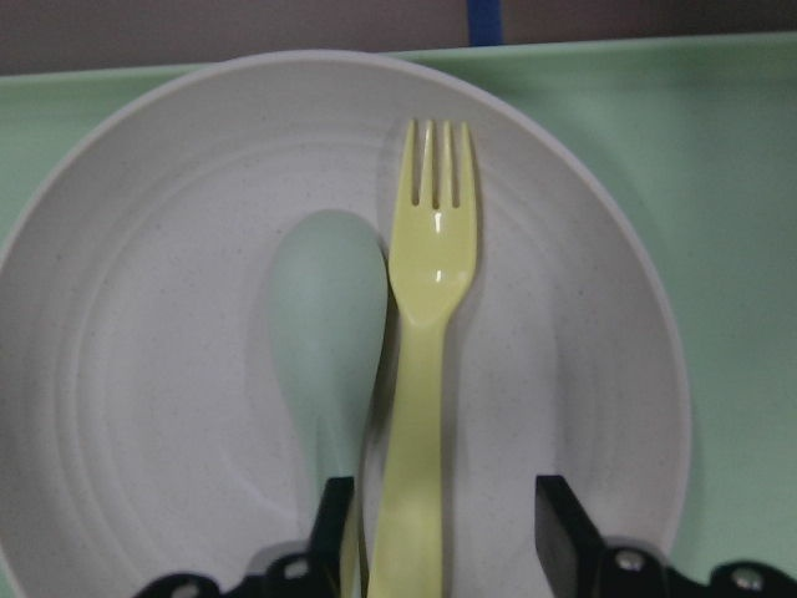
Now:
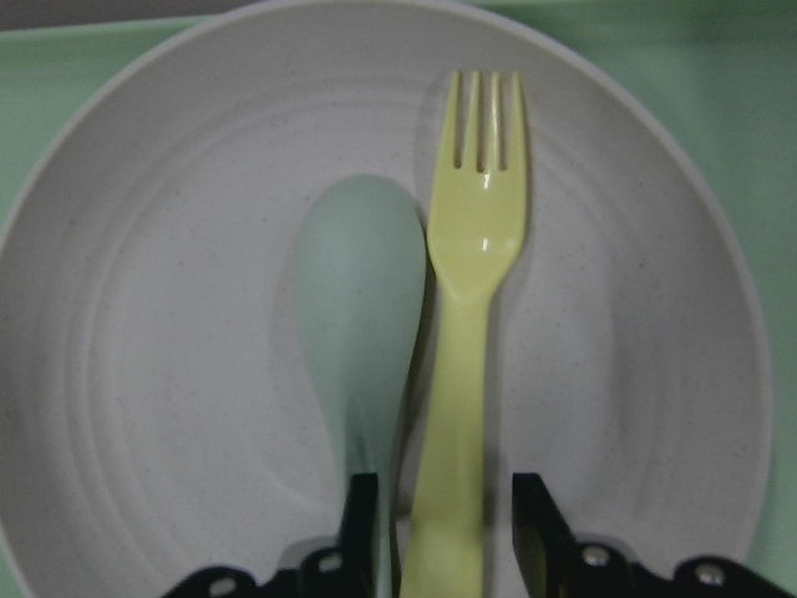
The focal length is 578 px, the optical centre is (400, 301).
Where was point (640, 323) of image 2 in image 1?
[580, 344]
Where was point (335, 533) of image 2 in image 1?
[306, 539]
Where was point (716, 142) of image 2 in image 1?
[648, 180]
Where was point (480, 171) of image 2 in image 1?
[435, 208]
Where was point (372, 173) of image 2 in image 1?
[338, 209]
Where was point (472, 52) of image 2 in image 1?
[425, 103]
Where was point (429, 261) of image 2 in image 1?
[390, 289]
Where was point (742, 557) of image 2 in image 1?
[667, 554]
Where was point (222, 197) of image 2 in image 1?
[199, 231]
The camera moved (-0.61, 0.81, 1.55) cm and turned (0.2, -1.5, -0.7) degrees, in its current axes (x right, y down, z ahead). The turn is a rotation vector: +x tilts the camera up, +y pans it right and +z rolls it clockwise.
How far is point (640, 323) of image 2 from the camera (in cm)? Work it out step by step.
Match in image 1: (580, 344)
Lens distortion: small
Without the rotation = (580, 344) rotated by (-0.2, 1.5, 0.7) degrees = (596, 349)
Disparity in x = 596 - 640 = -44 px
Pixels from centre = 596 - 400 = 196 px
Depth = (focal length · move right - pixels from centre · move ahead) / disparity = (578 · (-0.61) - 196 · 1.55) / (-44) = (-352.58 - 303.8) / (-44) = -656.38 / (-44) = 14.9 cm
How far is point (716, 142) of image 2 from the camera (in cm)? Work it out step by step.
Match in image 1: (648, 180)
Lens distortion: small
Without the rotation = (648, 180) rotated by (-0.2, 1.5, 0.7) degrees = (667, 184)
Disparity in x = 667 - 716 = -49 px
Pixels from centre = 667 - 400 = 267 px
Depth = (focal length · move right - pixels from centre · move ahead) / disparity = (578 · (-0.61) - 267 · 1.55) / (-49) = (-352.58 - 413.85) / (-49) = -766.43 / (-49) = 15.6 cm
